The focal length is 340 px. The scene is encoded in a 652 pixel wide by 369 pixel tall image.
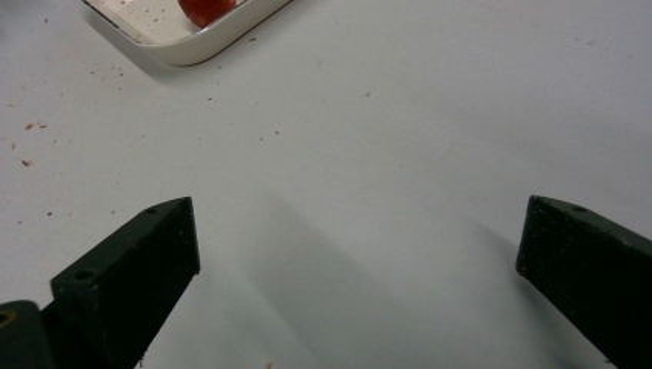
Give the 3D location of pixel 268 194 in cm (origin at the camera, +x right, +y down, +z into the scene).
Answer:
(-2.2, 0.4, 12.9)

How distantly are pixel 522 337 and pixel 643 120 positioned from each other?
92 mm

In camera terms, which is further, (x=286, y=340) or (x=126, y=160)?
(x=126, y=160)

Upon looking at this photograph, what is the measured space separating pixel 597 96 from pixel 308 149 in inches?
4.45

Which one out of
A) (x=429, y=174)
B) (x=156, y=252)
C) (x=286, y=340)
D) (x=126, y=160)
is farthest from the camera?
(x=126, y=160)

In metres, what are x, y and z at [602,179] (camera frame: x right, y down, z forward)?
(0.091, -0.002, 0.110)

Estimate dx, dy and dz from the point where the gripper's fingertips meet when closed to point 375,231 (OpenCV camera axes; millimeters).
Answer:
(8, 10, 1)

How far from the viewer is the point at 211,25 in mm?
164

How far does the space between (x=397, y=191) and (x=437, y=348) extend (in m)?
0.051

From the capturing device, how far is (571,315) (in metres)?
0.070

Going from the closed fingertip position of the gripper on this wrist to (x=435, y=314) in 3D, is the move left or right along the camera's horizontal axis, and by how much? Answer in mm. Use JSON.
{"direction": "right", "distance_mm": 23}

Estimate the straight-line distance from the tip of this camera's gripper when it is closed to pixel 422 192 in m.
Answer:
0.026

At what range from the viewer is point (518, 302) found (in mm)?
95

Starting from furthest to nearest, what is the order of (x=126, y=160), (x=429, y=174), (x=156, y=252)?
(x=126, y=160) → (x=429, y=174) → (x=156, y=252)

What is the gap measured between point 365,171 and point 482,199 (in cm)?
4.2

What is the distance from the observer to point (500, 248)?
0.340ft

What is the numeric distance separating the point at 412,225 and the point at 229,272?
0.065m

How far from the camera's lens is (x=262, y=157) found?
139 millimetres

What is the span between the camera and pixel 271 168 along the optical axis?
0.135 metres

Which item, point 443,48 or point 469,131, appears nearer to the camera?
point 469,131

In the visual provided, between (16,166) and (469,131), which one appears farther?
(16,166)

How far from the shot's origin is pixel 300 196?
0.126 meters

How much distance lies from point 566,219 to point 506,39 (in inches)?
4.45

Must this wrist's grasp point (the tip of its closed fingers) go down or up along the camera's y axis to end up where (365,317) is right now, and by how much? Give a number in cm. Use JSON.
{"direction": "down", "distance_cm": 3.3}

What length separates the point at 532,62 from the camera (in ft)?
0.462

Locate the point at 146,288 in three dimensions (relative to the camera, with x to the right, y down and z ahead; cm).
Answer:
(-3.6, 2.1, 6.8)

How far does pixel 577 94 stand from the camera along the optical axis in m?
0.129
